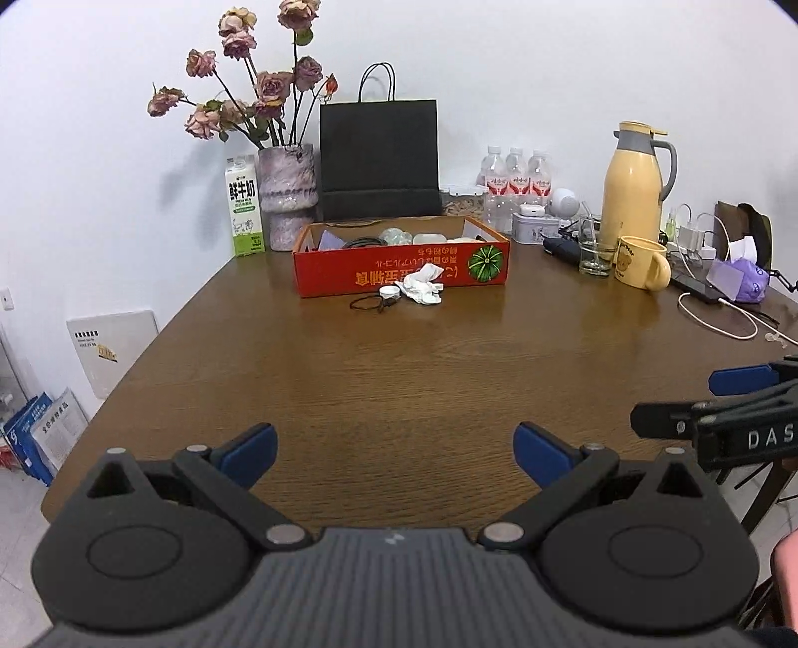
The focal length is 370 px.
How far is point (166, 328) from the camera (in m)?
0.481
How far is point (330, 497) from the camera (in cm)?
23.7
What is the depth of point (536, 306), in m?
0.502
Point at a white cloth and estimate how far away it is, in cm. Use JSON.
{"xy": [419, 286], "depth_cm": 52.3}
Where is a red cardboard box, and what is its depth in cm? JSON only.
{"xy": [353, 270], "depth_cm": 53.4}
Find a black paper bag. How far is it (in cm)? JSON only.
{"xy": [378, 147], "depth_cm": 72.0}
